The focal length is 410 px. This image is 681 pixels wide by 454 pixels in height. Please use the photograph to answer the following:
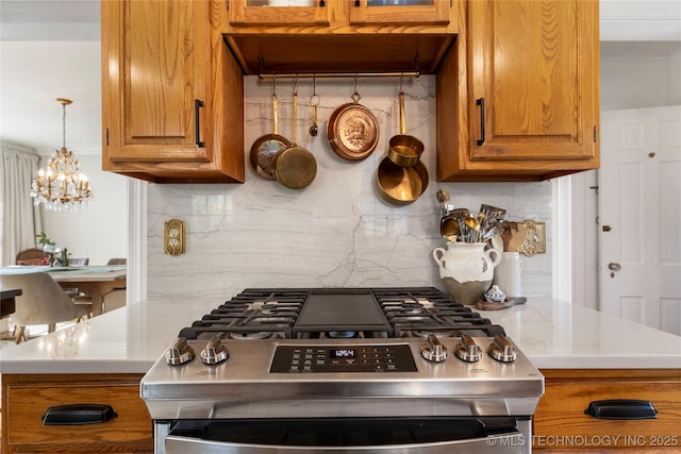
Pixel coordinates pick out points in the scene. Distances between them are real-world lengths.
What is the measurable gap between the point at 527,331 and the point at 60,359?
116 cm

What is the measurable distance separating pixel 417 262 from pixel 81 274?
3.77m

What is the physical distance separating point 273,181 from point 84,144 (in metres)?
6.09

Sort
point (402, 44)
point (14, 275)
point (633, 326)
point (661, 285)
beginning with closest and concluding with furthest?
point (633, 326), point (402, 44), point (661, 285), point (14, 275)

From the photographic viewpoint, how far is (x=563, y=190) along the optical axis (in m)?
1.67

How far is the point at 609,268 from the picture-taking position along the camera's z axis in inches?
114

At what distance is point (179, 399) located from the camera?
78 cm

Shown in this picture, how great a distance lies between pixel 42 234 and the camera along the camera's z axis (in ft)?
21.3

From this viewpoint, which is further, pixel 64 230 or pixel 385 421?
pixel 64 230

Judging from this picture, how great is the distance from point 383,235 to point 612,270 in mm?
2153

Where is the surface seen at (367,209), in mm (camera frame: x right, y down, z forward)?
(109, -68, 1653)

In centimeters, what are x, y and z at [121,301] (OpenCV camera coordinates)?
(-240, 82, 453)

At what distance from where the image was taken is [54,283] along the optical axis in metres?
3.58

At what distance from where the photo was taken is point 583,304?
3021 millimetres

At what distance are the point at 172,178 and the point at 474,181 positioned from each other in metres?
1.18

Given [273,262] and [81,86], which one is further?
[81,86]

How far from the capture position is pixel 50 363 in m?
0.92

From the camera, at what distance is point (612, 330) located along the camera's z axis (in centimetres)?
115

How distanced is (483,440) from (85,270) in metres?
4.84

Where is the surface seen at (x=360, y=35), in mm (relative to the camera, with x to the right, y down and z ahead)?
(63, -616, 1329)

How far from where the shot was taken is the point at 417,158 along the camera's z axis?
5.15 ft

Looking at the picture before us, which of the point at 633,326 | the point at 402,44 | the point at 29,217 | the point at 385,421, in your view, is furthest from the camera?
the point at 29,217

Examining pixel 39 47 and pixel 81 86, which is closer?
pixel 39 47
